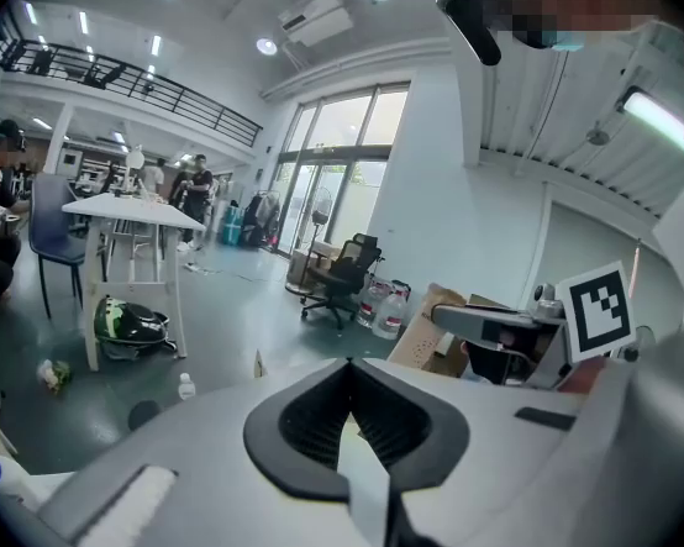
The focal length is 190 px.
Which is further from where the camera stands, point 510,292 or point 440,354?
point 440,354

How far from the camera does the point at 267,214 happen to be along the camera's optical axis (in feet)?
12.42

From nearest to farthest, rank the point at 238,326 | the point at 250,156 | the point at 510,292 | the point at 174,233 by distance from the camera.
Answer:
the point at 174,233
the point at 238,326
the point at 510,292
the point at 250,156

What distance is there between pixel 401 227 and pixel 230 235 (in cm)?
340.8

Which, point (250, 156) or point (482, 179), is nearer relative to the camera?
point (482, 179)

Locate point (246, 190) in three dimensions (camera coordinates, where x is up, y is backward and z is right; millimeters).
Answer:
(2241, -4503, -2613)

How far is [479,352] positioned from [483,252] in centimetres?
240.3

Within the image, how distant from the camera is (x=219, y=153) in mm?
4028

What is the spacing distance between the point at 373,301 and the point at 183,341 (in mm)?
1661

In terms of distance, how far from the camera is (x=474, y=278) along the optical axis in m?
2.02

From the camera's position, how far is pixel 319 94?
352.7cm

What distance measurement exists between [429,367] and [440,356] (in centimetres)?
67.7

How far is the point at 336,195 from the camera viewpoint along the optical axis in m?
3.39

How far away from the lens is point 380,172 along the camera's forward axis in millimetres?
2935

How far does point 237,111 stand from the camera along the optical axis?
367.3 centimetres

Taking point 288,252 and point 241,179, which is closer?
point 288,252

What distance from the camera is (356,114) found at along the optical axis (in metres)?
3.18

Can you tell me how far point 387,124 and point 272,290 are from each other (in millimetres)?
3469

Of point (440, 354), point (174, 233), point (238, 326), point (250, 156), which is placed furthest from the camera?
point (250, 156)

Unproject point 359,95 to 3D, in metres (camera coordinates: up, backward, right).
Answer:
(3.888, -3.107, 0.384)

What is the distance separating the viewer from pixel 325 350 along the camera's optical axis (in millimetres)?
1398

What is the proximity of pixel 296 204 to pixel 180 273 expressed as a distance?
2.83m

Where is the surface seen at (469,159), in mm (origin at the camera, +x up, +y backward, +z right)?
(1406, -1821, 1591)
